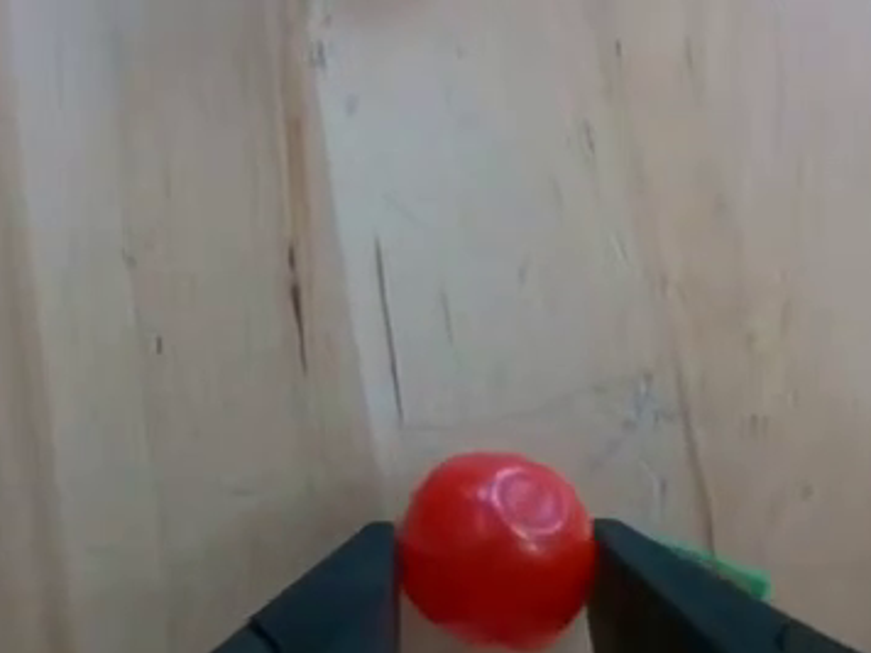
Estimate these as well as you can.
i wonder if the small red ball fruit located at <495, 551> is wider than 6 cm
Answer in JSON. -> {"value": false}
